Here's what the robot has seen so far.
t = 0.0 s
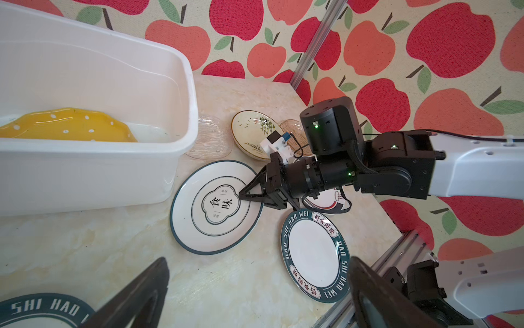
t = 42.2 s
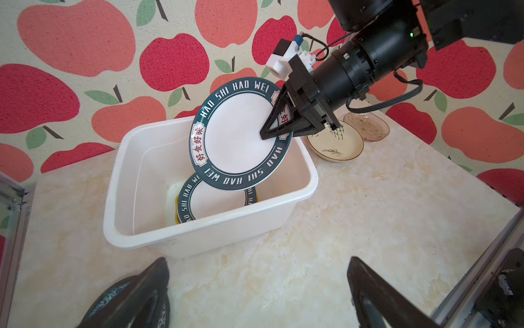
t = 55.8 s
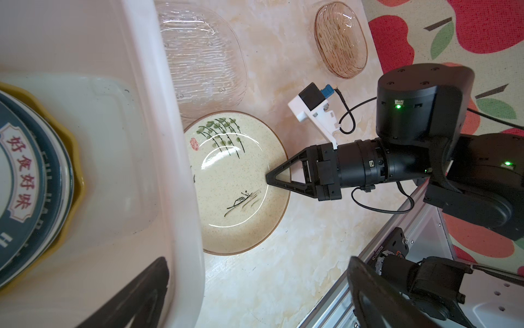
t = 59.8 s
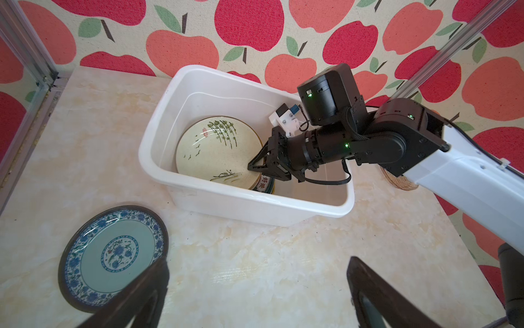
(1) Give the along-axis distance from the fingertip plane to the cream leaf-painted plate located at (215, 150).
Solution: 31 centimeters
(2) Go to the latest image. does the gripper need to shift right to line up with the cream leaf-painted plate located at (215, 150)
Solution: no
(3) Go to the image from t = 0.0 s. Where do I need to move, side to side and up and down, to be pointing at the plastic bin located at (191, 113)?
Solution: 9 centimeters left, then 3 centimeters up
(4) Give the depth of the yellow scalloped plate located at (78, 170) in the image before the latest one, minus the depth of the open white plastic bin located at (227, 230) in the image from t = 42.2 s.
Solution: -14 centimeters
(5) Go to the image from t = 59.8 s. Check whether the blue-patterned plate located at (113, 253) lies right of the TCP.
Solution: no
